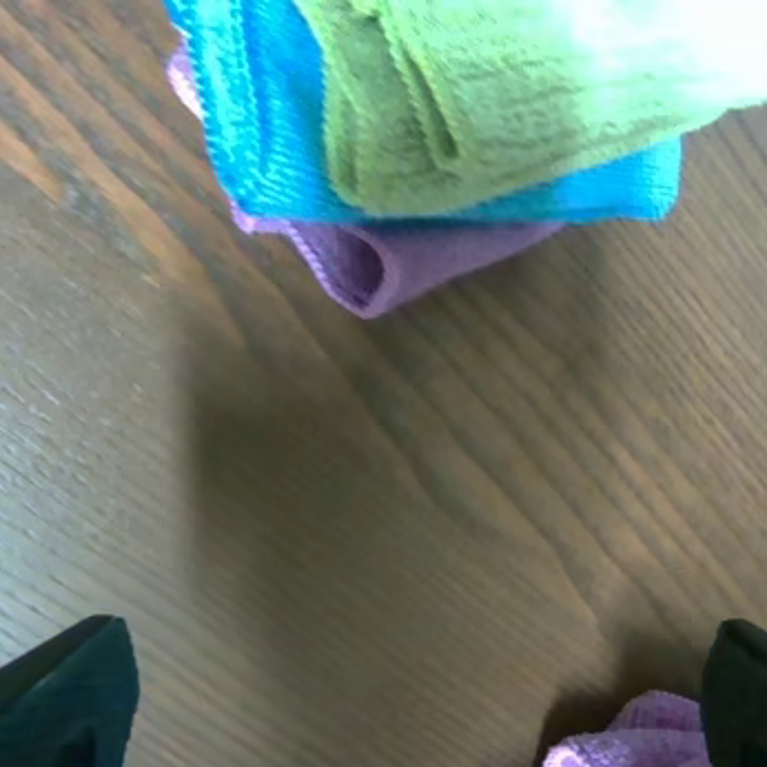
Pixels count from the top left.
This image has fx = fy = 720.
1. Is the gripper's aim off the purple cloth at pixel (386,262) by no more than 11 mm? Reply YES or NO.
NO
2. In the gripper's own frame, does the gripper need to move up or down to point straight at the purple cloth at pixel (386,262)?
up
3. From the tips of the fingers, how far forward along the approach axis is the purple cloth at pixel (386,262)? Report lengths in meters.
~0.116 m
